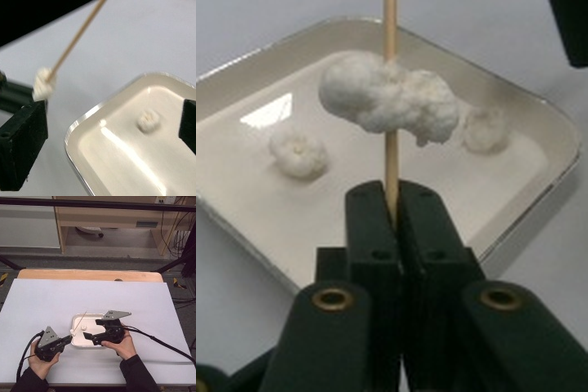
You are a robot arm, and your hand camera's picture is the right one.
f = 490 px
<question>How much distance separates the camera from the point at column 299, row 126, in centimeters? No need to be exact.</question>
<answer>23 centimeters.</answer>
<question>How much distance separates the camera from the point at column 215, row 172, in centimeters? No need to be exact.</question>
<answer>20 centimeters.</answer>
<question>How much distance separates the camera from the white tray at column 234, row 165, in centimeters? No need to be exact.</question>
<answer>20 centimeters.</answer>
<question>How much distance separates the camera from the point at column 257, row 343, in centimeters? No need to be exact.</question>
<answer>15 centimeters.</answer>
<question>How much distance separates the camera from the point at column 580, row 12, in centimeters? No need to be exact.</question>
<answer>10 centimeters.</answer>
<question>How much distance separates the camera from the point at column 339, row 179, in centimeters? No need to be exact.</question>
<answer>21 centimeters.</answer>
